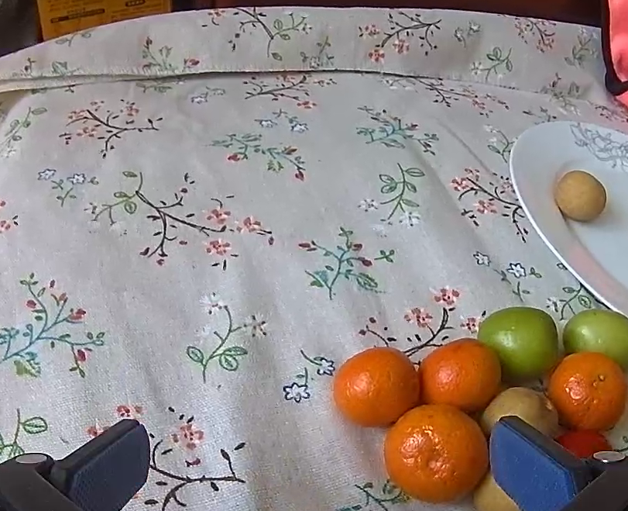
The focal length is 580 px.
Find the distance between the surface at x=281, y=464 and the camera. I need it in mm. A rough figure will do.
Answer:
I'd estimate 187 mm.
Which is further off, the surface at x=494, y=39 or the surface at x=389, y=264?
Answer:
The surface at x=494, y=39 is deeper.
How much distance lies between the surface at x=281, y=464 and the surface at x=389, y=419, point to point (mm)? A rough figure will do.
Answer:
About 40 mm apart.
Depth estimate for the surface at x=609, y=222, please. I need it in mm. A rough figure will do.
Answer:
The depth is 300 mm.
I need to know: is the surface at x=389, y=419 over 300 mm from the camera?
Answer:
no
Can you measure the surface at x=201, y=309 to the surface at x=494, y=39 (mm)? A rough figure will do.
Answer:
I get 308 mm.
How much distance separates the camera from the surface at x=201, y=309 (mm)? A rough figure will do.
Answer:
230 mm, roughly.
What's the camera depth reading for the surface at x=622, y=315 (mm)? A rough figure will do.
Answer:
Its depth is about 224 mm.
